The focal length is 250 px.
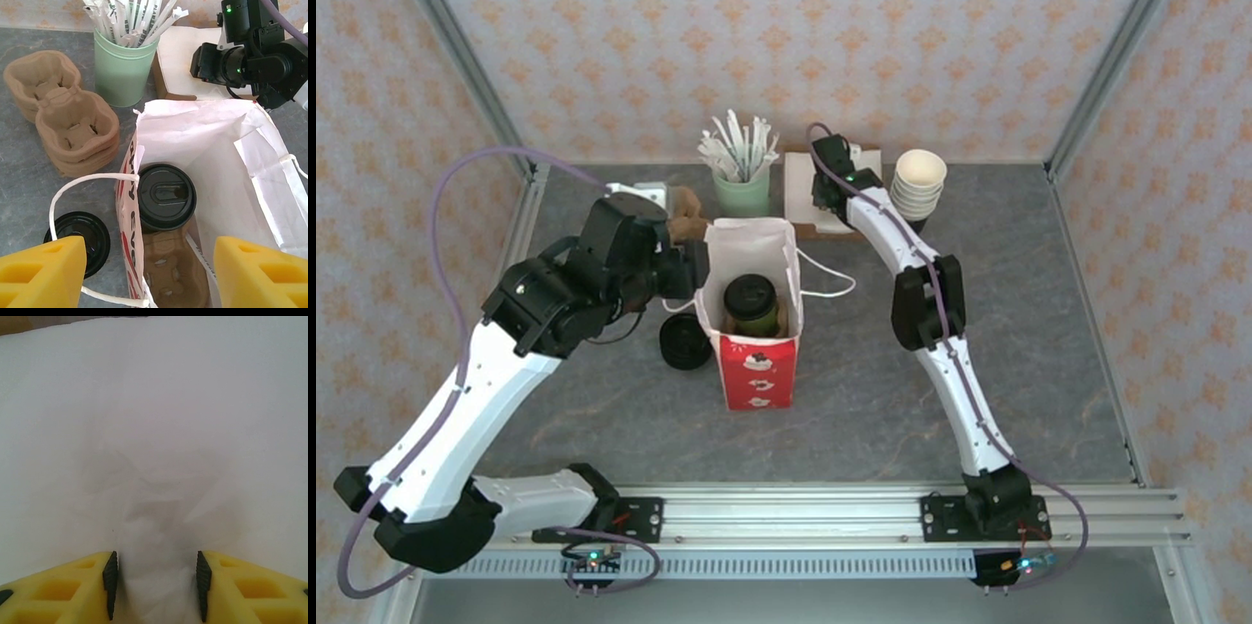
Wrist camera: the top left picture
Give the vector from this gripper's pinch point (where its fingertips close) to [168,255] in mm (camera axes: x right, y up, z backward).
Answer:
(25, -122, -295)

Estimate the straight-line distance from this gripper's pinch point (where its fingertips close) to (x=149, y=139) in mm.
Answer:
187

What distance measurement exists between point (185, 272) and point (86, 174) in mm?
215

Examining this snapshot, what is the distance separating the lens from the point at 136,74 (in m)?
0.434

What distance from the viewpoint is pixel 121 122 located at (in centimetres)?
49.9

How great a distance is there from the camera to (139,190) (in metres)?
0.317

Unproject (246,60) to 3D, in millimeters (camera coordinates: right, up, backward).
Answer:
(133, 134, -366)

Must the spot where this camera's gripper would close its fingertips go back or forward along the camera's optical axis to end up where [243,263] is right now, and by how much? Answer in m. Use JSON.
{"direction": "back", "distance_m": 0.023}

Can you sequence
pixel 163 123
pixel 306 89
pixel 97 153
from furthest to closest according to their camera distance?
pixel 97 153
pixel 306 89
pixel 163 123

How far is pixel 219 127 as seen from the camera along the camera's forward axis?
0.274 m

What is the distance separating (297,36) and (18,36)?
525 mm

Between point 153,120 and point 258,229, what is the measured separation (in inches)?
6.05

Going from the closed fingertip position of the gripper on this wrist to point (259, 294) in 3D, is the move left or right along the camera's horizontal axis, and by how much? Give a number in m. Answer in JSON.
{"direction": "right", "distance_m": 0.026}

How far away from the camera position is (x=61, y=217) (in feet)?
1.128

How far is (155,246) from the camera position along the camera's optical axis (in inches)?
14.79

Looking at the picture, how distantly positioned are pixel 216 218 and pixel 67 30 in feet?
1.696

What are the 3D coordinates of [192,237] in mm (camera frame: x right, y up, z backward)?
(63, -137, -417)

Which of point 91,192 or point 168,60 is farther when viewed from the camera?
point 168,60

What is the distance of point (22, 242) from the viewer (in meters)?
0.378

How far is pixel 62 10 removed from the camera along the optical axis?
54.2 centimetres

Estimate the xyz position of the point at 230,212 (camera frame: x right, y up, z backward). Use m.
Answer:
(0.092, -0.070, -0.306)

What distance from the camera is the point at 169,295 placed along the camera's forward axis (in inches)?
15.13

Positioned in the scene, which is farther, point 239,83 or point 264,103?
point 264,103

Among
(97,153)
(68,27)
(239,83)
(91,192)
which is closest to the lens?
(97,153)

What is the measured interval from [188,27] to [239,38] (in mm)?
272

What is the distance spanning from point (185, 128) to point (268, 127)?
0.079 meters
